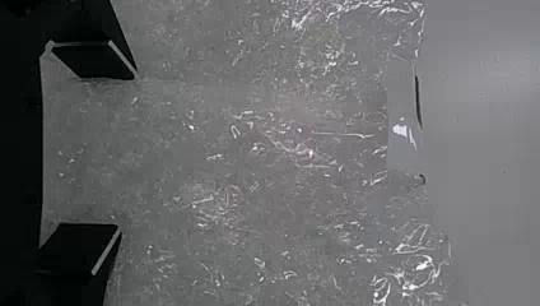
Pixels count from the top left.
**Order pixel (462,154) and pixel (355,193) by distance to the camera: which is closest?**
Pixel (462,154) and pixel (355,193) differ in depth, and the closer of them is pixel (355,193).

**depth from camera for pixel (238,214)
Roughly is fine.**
The distance from the camera to pixel (238,214) is 132 mm.

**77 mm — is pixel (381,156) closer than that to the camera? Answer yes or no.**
No.

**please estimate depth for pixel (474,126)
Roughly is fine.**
The camera is separated from pixel (474,126) by 175 mm.

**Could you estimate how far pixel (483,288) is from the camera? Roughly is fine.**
In this image, the depth of pixel (483,288) is roughly 154 mm.

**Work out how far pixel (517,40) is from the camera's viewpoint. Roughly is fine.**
Pixel (517,40) sits 192 mm from the camera.

